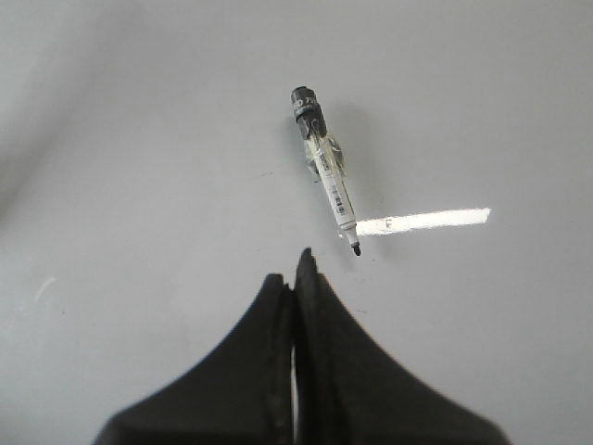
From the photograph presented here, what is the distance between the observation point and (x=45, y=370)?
357 millimetres

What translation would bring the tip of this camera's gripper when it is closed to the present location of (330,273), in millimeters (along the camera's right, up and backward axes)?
(27, -22, -242)

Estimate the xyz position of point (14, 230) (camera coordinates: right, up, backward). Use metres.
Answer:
(-0.229, -0.022, -0.374)

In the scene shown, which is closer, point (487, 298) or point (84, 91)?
point (487, 298)

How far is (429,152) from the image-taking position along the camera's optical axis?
36.8 cm

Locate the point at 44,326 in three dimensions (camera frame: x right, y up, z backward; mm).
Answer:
(-199, -97, -362)

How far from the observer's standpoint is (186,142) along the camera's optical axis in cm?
37.9

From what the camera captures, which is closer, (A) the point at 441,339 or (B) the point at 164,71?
(A) the point at 441,339

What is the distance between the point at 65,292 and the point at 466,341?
0.313 meters

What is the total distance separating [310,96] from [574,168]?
0.212m

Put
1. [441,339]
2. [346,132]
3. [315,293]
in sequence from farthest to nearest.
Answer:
[346,132] > [441,339] > [315,293]

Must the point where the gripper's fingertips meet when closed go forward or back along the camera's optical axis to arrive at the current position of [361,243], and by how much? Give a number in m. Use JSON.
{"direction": "forward", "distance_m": 0.244}

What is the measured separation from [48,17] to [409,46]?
311mm

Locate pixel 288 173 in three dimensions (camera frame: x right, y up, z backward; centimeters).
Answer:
(-0.7, 2.4, -37.1)

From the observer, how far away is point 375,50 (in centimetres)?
38.3

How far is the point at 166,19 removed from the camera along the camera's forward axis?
1.297 feet

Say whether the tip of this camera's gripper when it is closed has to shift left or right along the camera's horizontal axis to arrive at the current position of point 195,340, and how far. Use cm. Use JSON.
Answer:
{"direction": "left", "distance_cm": 7.8}

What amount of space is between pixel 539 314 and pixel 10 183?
1.412ft

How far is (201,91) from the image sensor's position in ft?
1.262

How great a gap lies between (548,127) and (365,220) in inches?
6.38

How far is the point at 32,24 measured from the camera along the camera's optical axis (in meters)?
0.399

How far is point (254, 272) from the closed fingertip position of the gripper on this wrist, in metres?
0.248

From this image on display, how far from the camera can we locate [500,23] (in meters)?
0.380

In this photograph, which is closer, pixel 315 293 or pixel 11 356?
pixel 315 293

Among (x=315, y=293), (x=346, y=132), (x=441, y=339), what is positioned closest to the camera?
(x=315, y=293)

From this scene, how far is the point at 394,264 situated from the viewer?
0.356 m

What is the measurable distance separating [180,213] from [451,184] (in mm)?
219
